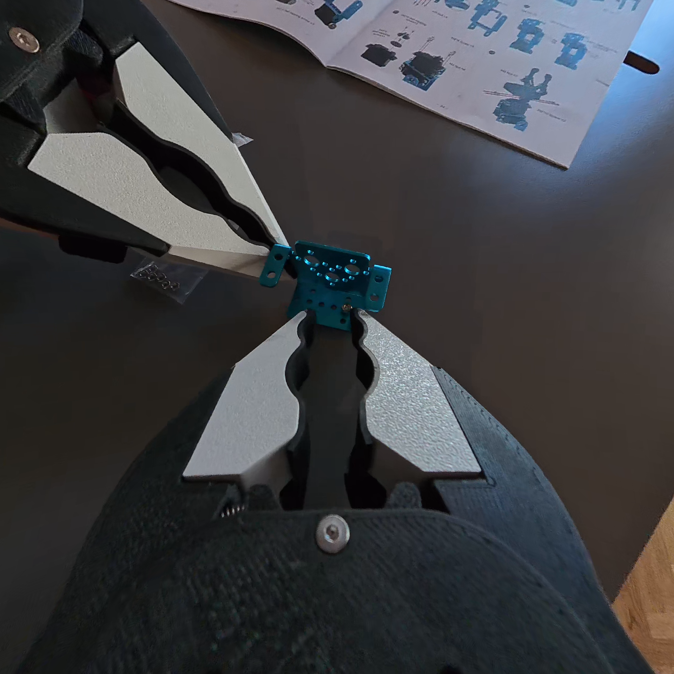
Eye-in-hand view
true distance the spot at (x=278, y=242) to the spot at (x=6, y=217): 91 mm.
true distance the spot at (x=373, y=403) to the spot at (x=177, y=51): 151 mm.
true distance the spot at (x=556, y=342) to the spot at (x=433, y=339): 70 mm.
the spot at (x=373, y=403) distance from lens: 82 mm.
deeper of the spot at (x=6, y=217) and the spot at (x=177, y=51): The spot at (x=177, y=51).
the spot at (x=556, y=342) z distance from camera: 162 mm.
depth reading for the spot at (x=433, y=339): 162 mm.
